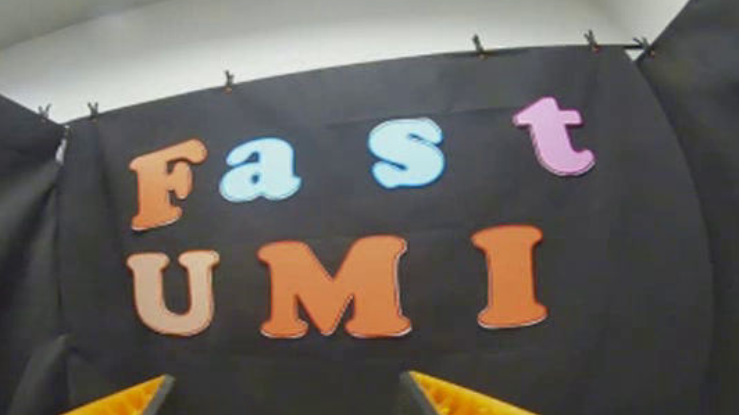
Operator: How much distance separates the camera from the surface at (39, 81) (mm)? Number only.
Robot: 2244
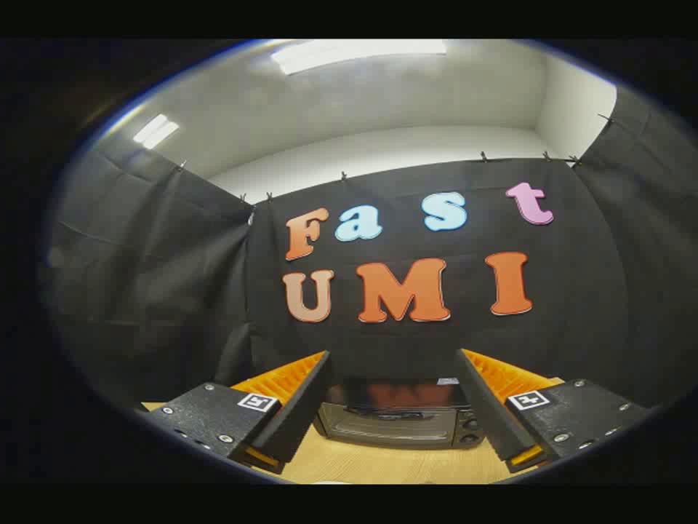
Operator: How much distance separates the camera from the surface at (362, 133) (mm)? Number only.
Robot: 2401
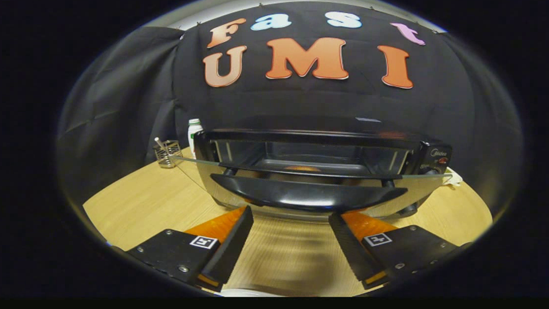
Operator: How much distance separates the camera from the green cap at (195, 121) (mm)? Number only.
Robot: 458
